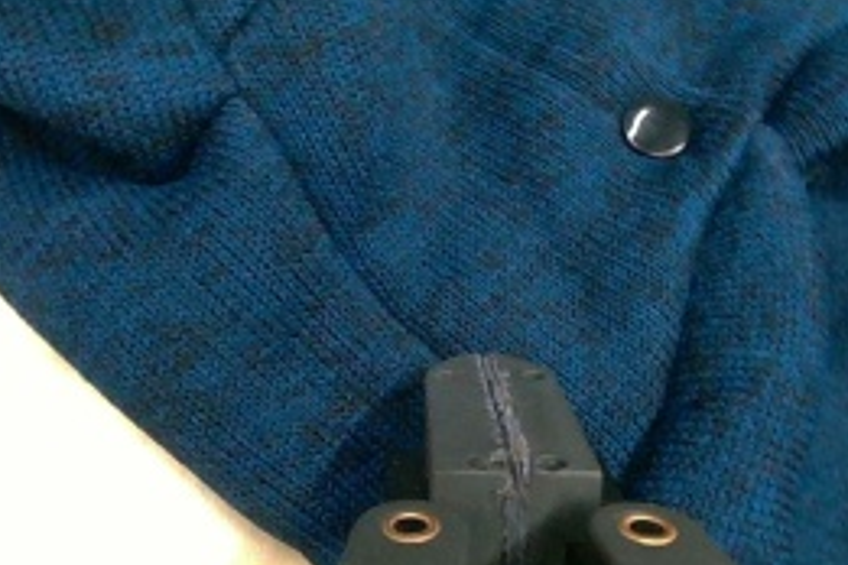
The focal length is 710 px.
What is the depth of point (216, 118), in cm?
13.8
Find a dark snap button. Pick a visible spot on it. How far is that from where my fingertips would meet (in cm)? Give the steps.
Where the fingertips would meet: at (482, 417), depth: about 11.4 cm
Dark snap button: at (657, 134), depth: about 15.5 cm
Ahead = object depth - fingertip depth = 15.5 - 11.4 = 4.1 cm
Right of the fingertips: about 4.2 cm
Down from the fingertips: about -5.9 cm
Distance = sqrt(ahead^2 + right^2 + down^2) = sqrt(4.1^2 + 4.2^2 + (-5.9)^2) = 8.3 cm
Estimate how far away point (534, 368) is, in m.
0.11
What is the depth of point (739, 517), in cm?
9.8
